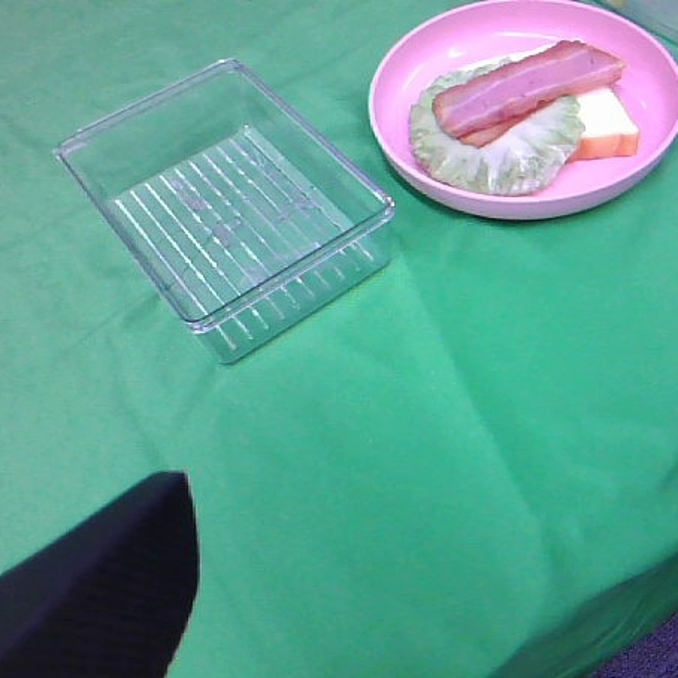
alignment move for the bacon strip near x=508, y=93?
Approximately 2.0 in right and 1.7 in up.
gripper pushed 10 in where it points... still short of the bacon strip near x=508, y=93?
yes
